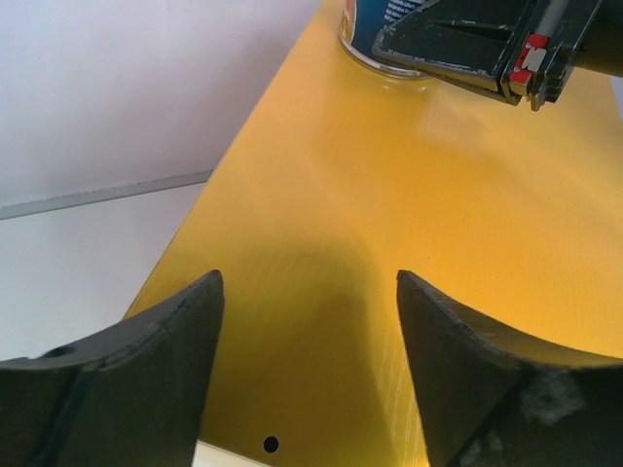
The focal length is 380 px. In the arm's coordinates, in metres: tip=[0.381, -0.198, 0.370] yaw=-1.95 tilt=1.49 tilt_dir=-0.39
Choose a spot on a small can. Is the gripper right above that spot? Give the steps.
Small can: at (364, 17)
Going straight down, the gripper lands at: (304, 294)
Gap right in the image ~ 0.030 m
Gap up in the image ~ 0.175 m
Image right, in the arm's axes = (cos(yaw), sin(yaw)) = (cos(-1.95), sin(-1.95)) = (-0.370, -0.929)
Image up, in the arm's axes = (-sin(yaw), cos(yaw)) = (0.929, -0.370)
Move = gap right * image right + gap up * image up = 0.030 * (-0.370, -0.929) + 0.175 * (0.929, -0.370) = (0.151, -0.093) m
Goal = tip + move = (0.381, -0.198) + (0.151, -0.093) = (0.532, -0.291) m
Distance to move = sqrt(0.151**2 + (-0.093)**2) = 0.177 m
Lined up (within 0.02 m)? 0.177 >= 0.02, so no
